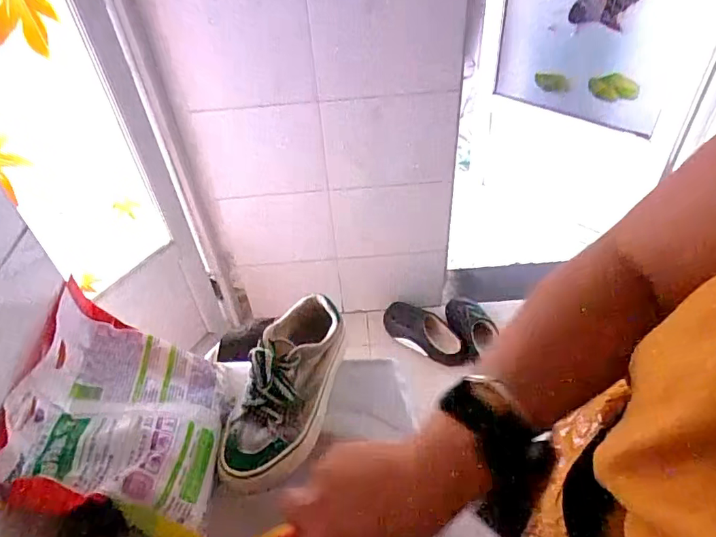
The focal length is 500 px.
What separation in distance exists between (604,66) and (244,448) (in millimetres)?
1591

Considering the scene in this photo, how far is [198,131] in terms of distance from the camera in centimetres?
117.1

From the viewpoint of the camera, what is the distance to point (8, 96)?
2.836 ft

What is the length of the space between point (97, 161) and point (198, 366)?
2.207 feet

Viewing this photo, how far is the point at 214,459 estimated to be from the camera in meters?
0.50

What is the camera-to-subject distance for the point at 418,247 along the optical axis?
1467mm

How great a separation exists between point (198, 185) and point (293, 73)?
388 mm

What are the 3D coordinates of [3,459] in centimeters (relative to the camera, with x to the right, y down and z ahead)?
(-28.4, 15.4, 39.9)

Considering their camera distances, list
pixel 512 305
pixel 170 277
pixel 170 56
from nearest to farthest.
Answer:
pixel 170 56, pixel 170 277, pixel 512 305

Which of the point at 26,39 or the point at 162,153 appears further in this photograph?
the point at 162,153

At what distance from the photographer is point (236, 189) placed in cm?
132.3

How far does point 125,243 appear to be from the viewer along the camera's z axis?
3.785 feet

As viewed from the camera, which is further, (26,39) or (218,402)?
(26,39)

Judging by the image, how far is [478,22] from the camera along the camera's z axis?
1.77 m

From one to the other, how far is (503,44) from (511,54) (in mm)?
94

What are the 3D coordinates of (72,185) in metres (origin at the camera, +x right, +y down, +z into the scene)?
(-0.582, -0.170, 1.013)

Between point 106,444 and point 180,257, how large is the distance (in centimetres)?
93.4

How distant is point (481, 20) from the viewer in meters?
1.78

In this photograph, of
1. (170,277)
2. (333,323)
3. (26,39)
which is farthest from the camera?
(170,277)

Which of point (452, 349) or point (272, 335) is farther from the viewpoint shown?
point (452, 349)

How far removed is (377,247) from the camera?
1.44m

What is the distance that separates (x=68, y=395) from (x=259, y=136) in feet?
2.86

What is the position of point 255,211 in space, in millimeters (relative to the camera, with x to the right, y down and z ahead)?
(-285, -159, 1380)
